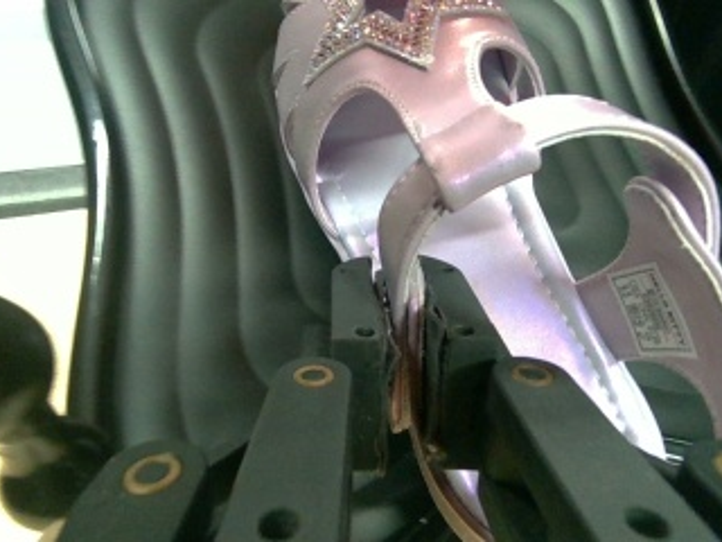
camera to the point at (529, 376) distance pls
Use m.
0.075

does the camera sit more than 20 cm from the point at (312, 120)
No

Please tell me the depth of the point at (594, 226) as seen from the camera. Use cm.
20.8

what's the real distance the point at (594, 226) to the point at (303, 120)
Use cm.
14.1

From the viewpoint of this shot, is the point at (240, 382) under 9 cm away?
No

